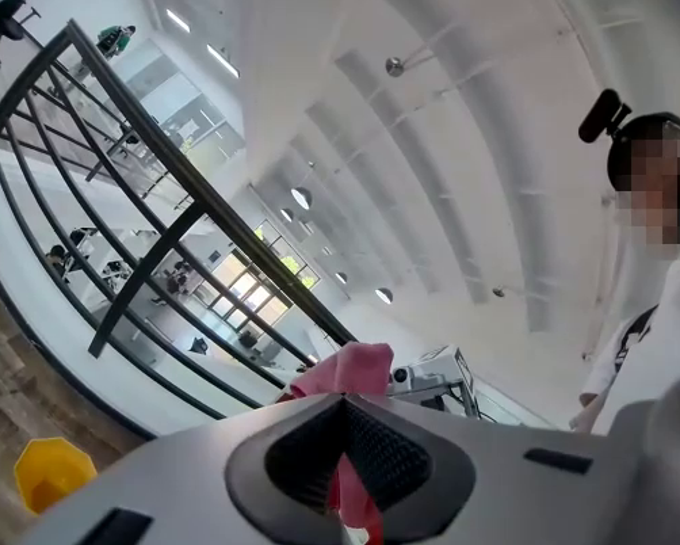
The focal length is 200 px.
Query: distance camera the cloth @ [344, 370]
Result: About 12.6 centimetres.
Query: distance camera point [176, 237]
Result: About 62.7 centimetres.
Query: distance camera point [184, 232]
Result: About 63.9 centimetres.
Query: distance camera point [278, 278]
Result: About 77.2 centimetres.
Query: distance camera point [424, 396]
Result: About 16.5 centimetres.
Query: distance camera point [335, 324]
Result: About 89.3 centimetres.
